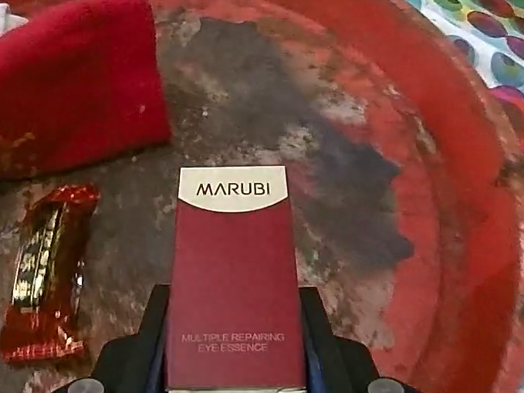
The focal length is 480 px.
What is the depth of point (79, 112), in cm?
17.6
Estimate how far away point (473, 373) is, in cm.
12.4
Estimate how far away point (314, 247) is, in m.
0.18
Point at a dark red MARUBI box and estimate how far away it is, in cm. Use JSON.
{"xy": [234, 354], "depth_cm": 9.1}
